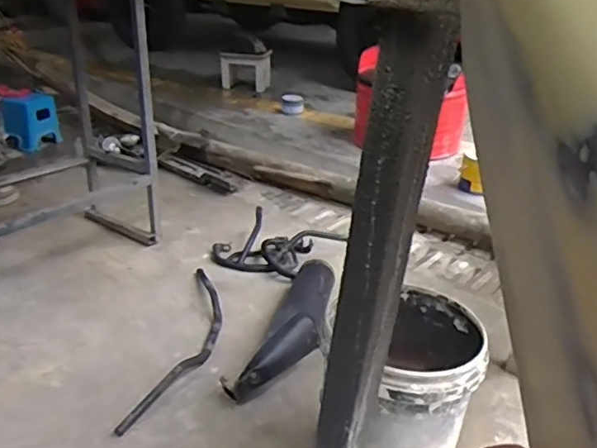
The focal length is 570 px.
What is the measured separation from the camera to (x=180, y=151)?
8.957 ft

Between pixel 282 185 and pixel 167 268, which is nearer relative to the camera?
pixel 167 268

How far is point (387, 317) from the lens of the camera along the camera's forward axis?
0.53 metres

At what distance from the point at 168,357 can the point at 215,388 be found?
0.16 metres

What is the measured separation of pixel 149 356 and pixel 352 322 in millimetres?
1079

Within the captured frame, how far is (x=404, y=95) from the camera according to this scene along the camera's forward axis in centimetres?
42.0

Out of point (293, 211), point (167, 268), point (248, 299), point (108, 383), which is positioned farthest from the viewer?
point (293, 211)

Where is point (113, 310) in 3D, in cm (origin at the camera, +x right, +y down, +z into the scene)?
(-52.1, 24.3, 163.1)

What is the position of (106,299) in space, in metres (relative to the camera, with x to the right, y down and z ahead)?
(-0.587, 0.230, 1.764)

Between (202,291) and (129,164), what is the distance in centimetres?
52.8

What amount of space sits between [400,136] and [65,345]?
136.0 cm

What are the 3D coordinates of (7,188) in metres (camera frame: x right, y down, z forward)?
(-1.139, -0.142, 2.250)

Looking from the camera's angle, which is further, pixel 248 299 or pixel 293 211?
pixel 293 211

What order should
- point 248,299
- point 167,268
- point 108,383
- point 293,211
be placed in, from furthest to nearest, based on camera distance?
point 293,211 → point 167,268 → point 248,299 → point 108,383

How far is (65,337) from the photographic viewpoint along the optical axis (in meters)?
1.55

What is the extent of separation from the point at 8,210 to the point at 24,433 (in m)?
1.31

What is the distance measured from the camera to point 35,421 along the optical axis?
49.67 inches

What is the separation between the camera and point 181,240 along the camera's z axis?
6.924 ft

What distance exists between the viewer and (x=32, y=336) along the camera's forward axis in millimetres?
1542

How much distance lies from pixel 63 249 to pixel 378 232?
174.8 centimetres

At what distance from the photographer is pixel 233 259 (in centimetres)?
194.4

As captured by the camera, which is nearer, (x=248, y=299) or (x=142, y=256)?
(x=248, y=299)

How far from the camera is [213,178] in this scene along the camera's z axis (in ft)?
8.45
